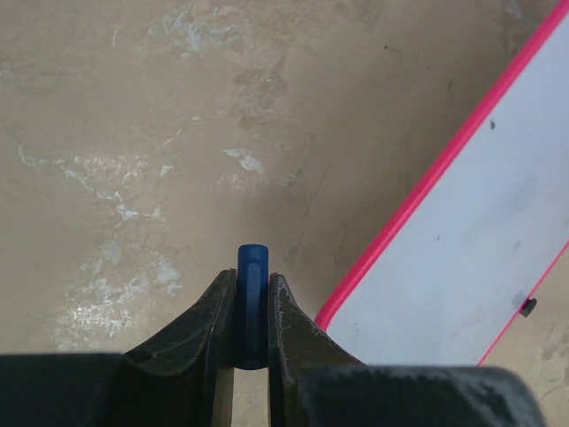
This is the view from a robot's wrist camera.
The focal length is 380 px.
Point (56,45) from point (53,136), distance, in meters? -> 0.072 meters.
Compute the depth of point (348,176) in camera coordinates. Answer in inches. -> 14.4 inches.
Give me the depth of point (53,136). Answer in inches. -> 11.9 inches.
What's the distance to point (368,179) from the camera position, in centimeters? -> 37.0 centimeters.
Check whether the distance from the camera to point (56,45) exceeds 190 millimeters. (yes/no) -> Yes.
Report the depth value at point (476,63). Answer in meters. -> 0.391 meters.
